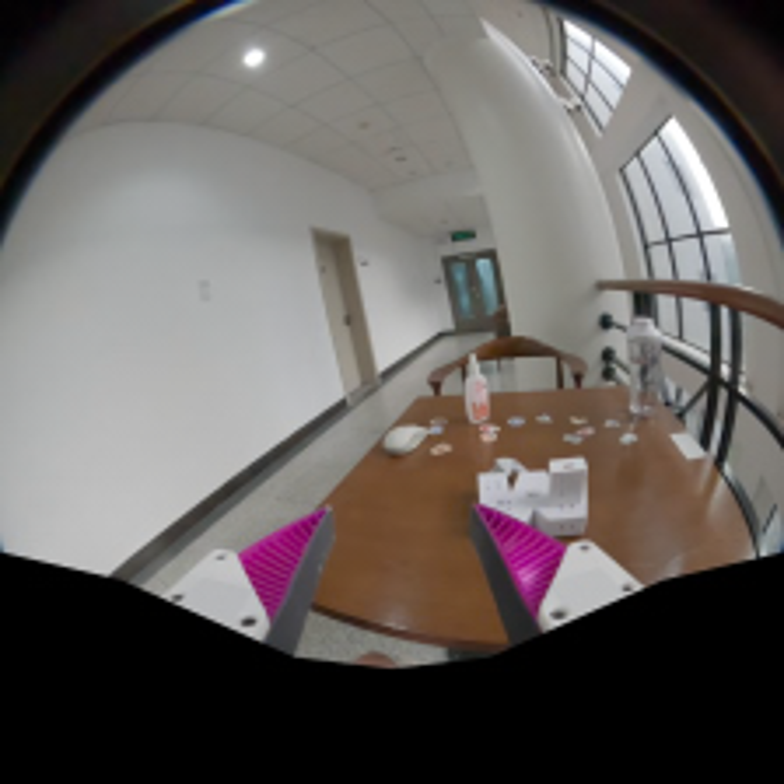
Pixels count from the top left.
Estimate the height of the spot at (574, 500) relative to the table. It's 3.4 cm up.
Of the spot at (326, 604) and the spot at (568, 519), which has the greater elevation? The spot at (568, 519) is higher.
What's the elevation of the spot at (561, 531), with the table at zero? It's 1.6 cm up.
